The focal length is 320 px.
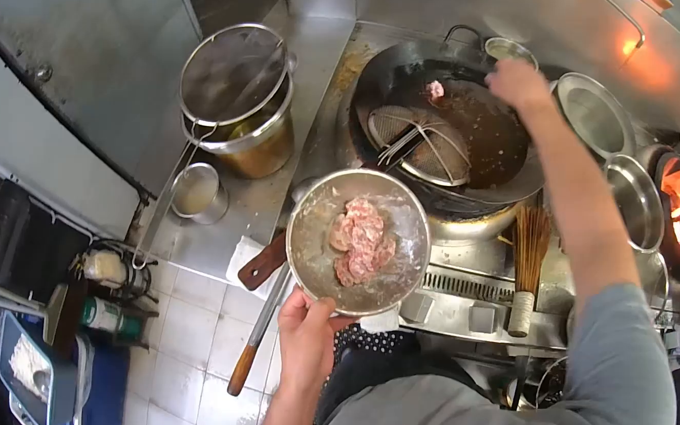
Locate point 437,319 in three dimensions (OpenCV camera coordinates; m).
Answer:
(0.192, 0.211, 0.578)

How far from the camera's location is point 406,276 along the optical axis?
0.391m

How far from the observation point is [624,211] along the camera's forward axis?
52.8 cm

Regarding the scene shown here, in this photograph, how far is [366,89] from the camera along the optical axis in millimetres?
587

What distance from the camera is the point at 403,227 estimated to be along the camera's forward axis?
0.413 meters

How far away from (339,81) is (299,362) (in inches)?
30.24

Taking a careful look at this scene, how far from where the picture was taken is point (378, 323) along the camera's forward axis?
55.0 centimetres

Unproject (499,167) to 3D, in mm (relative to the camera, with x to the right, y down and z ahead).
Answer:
(325, -95, 579)

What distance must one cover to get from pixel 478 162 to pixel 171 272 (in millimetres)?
1404

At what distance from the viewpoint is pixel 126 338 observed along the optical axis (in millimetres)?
1169

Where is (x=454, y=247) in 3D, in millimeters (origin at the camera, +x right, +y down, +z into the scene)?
(268, 81, 698)

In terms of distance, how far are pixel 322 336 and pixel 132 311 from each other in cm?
138.9

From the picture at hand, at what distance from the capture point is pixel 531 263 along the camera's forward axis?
1.897ft

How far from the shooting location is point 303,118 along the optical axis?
29.79 inches

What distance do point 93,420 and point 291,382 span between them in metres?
1.291

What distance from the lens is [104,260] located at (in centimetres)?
97.1
